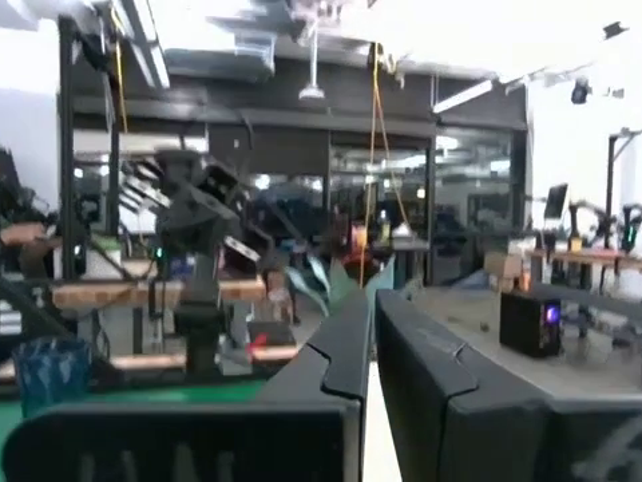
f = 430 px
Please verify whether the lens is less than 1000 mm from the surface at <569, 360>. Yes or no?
No
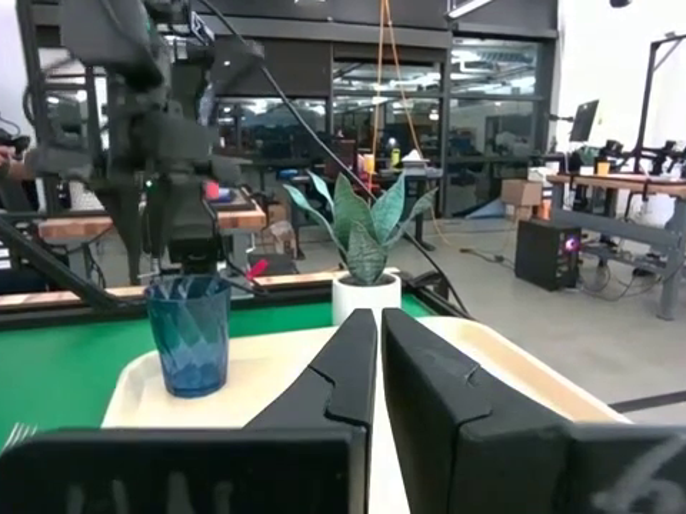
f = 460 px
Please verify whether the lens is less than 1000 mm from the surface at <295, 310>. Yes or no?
Yes
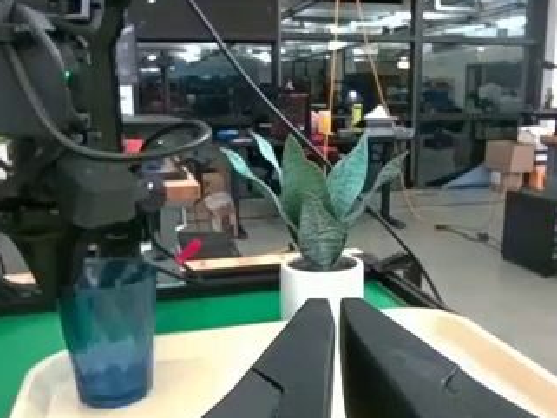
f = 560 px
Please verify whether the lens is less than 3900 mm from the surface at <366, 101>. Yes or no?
No
